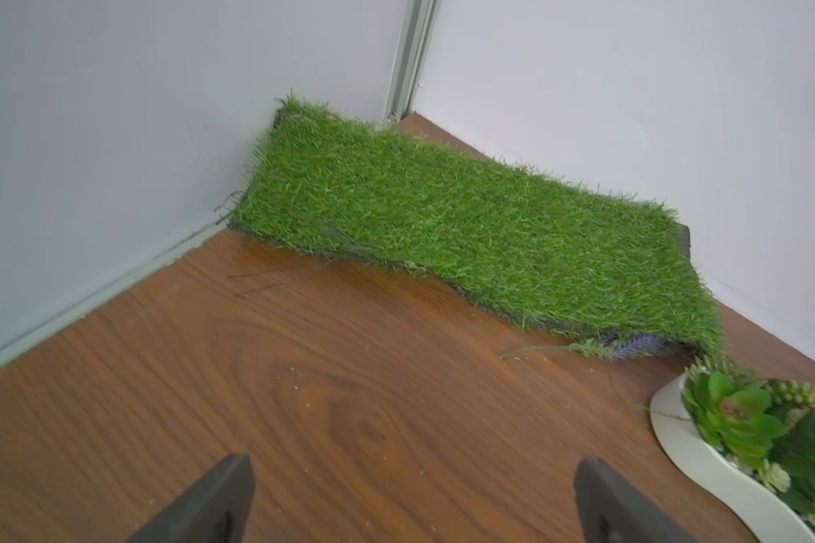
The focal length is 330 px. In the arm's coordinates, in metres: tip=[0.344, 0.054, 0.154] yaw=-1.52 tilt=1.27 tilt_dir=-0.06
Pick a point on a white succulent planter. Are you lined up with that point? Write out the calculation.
White succulent planter: at (773, 522)
Going straight down, the gripper lands at: (333, 542)
Gap right in the image ≈ 0.290 m
Gap up in the image ≈ 0.014 m
Image right, in the arm's axes = (cos(yaw), sin(yaw)) = (cos(-1.52), sin(-1.52)) = (0.051, -0.999)
Image up, in the arm's axes = (-sin(yaw), cos(yaw)) = (0.999, 0.051)
Move = gap right × image right + gap up × image up = 0.290 × (0.051, -0.999) + 0.014 × (0.999, 0.051) = (0.029, -0.289) m
Target = tip + move = (0.344, 0.054) + (0.029, -0.289) = (0.373, -0.235) m
Distance to move = √(0.029² + (-0.289)²) = 0.290 m
Lined up (within 0.02 m)? 0.290 ≥ 0.02, so no
